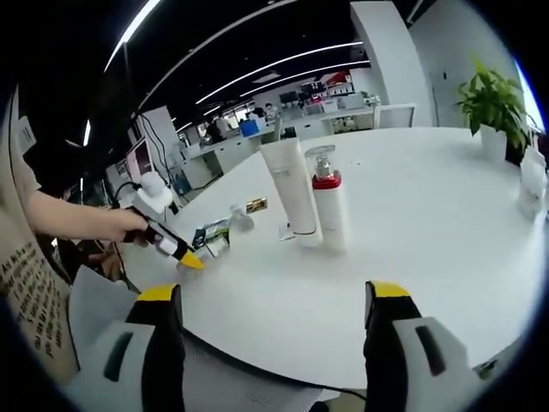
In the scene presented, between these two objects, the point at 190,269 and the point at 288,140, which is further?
the point at 190,269

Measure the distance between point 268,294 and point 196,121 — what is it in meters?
5.768

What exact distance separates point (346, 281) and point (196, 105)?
590.4cm

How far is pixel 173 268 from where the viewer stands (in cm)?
38.3

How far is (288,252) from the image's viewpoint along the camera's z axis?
323mm

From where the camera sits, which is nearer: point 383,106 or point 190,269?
point 190,269

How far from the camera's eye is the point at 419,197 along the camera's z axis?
30.5 centimetres

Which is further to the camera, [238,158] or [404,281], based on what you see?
[238,158]

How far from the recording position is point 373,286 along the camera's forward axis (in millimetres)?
91

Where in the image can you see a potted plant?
[492, 103]

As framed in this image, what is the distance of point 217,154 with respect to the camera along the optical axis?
10.061 ft

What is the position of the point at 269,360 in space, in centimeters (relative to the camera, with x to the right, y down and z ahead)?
(-0.3, 18.8, 15.8)

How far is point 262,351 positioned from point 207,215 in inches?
19.33

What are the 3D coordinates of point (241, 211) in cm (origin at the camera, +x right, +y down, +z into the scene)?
(-8.1, 1.5, 47.0)

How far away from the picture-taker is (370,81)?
3.713 meters

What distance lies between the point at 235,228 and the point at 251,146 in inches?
100.00

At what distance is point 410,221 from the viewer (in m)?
0.266

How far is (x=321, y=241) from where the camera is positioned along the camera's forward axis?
12.49 inches
